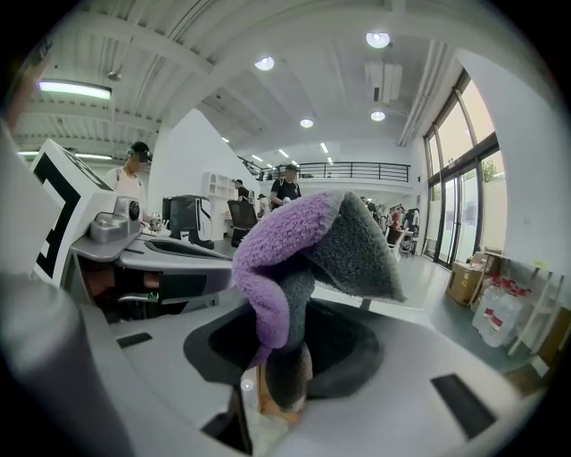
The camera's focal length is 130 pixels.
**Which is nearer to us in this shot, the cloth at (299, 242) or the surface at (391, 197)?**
The cloth at (299, 242)

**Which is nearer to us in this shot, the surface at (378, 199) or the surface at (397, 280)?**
The surface at (397, 280)

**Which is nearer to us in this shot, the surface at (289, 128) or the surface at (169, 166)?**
The surface at (169, 166)

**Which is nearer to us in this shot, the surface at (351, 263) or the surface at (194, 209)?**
The surface at (351, 263)

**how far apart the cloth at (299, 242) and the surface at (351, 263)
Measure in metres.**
Roughly 0.04 meters

